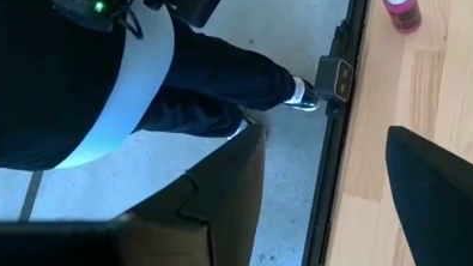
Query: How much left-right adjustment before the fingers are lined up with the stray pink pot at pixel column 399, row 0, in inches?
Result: right by 3.8 in
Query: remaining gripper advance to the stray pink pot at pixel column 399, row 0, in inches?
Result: 11.7 in
